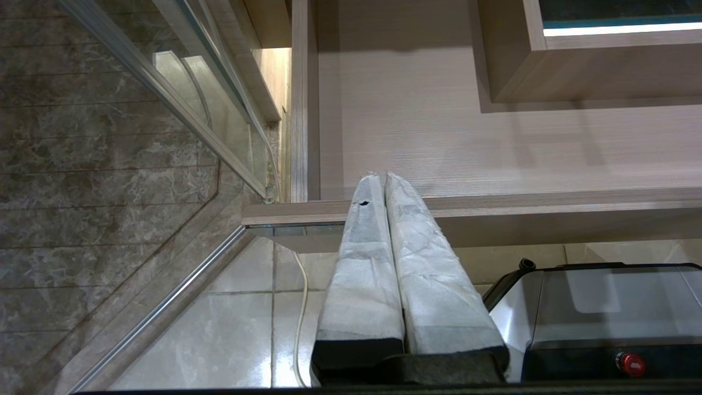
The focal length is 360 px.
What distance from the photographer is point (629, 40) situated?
39.3 cm

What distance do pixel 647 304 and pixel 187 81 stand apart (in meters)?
0.63

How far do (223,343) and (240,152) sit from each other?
14.97 inches

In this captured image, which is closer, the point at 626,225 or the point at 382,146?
the point at 626,225

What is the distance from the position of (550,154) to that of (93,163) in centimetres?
88.6

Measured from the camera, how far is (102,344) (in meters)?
0.68

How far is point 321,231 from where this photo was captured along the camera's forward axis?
289mm

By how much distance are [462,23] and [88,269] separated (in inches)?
32.53

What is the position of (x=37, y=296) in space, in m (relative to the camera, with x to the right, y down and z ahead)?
(-0.624, 0.176, 0.715)

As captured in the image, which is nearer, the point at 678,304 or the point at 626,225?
the point at 626,225

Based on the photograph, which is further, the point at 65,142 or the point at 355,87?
the point at 65,142

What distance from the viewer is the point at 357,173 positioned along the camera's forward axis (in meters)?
0.50

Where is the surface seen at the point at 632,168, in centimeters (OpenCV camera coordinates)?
(39.4, -5.5, 50.0)

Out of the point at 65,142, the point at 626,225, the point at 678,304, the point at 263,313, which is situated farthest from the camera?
the point at 65,142

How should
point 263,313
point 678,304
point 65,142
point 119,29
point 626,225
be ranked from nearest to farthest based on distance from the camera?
point 119,29, point 626,225, point 678,304, point 263,313, point 65,142

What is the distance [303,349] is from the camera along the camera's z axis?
69.2 cm

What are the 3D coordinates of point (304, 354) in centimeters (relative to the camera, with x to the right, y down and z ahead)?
(-8.9, 28.4, 69.0)

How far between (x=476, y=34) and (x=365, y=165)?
26.4 centimetres

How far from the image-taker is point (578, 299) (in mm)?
473

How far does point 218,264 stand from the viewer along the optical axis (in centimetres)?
70.8

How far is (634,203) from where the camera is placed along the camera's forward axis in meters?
0.27

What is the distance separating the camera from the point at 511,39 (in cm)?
44.0

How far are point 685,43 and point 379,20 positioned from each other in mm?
373
